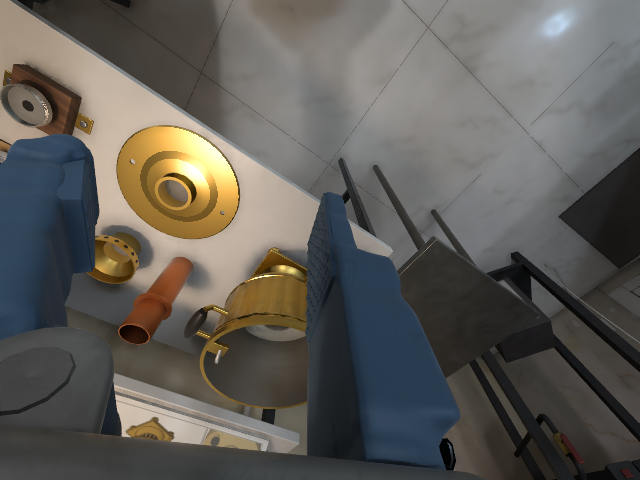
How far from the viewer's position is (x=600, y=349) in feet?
4.85

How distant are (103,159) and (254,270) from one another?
31.7 cm

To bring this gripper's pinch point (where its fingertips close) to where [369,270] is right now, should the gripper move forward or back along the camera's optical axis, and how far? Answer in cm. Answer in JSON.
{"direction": "back", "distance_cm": 6.3}

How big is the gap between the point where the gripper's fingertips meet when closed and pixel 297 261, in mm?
425

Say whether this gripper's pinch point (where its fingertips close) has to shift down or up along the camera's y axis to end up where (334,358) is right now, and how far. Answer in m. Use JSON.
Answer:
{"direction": "down", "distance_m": 0.039}

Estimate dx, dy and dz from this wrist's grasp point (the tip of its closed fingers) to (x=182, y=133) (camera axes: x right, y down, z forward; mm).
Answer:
(-212, -156, 287)

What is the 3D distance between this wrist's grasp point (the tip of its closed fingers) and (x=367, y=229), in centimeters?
49.5

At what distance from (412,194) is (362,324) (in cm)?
133.8

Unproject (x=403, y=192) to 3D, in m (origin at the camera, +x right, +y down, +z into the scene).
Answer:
(0.395, -0.225, 1.300)

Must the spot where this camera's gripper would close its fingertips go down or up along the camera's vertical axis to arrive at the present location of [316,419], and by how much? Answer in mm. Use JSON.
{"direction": "down", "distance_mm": 55}

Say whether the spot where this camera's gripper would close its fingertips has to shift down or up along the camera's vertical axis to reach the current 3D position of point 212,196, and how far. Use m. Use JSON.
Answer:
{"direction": "up", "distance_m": 0.065}

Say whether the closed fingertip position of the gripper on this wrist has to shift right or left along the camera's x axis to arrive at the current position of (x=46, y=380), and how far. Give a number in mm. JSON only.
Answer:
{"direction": "left", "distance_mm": 36}

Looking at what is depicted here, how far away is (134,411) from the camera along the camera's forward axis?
403 mm

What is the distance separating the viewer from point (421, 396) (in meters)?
0.05

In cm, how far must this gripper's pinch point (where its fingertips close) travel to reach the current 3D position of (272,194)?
36.2

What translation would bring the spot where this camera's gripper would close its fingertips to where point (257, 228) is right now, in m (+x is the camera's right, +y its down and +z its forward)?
(-0.116, -0.010, 0.378)

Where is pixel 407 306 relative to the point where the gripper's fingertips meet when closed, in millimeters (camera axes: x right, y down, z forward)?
(26, 29, -72)

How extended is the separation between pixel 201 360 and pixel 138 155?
13.29 inches

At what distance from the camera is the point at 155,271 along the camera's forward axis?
56.6cm

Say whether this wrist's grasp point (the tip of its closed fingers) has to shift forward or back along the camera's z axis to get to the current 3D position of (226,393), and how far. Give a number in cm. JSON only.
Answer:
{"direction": "forward", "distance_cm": 29.2}
